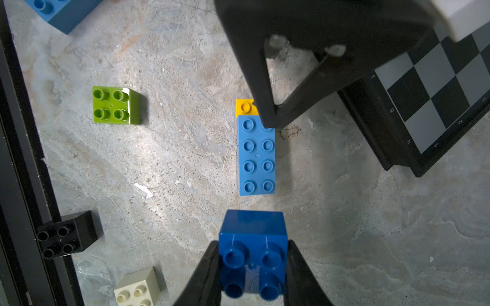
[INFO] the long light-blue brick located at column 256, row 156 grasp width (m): 0.030
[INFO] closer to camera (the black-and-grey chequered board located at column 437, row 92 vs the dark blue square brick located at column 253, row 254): dark blue square brick
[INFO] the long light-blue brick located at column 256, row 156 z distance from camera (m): 0.142
